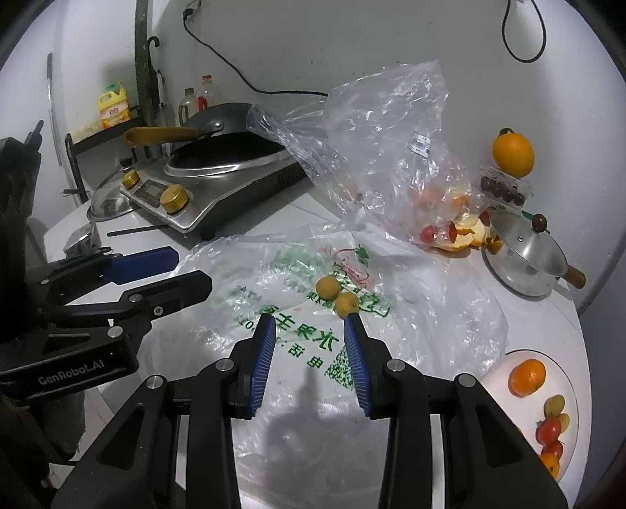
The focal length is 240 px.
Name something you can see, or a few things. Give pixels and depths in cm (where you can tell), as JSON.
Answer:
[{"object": "cooker", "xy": [219, 157], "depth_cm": 37.3}, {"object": "crumpled clear bag", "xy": [384, 133]}, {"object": "flattened printed plastic bag", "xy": [297, 325], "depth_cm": 24.1}, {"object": "white plate", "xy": [569, 386]}, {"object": "white tabletop", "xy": [116, 390]}]

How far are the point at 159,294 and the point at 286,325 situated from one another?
0.155 m

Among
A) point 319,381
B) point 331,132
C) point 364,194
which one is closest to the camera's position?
point 319,381

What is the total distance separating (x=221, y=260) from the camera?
27.6 centimetres

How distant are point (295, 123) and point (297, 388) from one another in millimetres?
456

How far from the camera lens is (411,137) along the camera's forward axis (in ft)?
0.938

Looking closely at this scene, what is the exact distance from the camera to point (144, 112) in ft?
2.422

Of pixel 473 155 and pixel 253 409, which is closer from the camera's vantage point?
pixel 253 409

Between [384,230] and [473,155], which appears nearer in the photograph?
[384,230]

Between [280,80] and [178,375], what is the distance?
717mm

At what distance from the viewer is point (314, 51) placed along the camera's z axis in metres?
0.463

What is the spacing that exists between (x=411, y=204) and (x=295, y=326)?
220 mm

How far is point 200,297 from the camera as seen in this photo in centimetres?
12.9

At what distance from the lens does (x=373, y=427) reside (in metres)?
0.157

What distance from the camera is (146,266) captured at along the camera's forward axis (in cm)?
14.5

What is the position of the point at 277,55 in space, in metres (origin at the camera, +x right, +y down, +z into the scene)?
(-0.090, -0.570, 0.503)

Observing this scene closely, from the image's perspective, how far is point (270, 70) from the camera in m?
0.541

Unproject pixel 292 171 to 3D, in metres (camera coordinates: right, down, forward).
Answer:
(-0.032, -0.160, 0.439)
